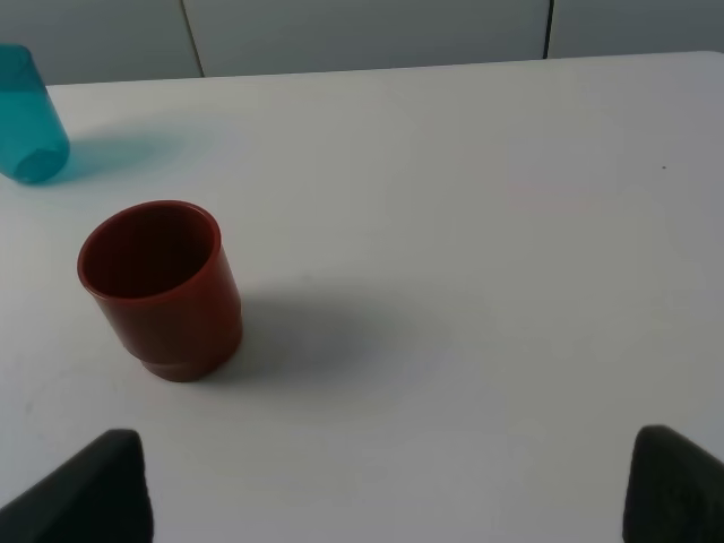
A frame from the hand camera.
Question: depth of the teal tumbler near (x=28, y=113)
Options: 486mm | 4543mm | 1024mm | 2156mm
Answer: 486mm

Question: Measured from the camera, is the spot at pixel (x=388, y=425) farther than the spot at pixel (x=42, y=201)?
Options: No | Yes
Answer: No

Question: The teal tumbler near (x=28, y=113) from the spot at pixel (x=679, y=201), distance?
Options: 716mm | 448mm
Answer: 448mm

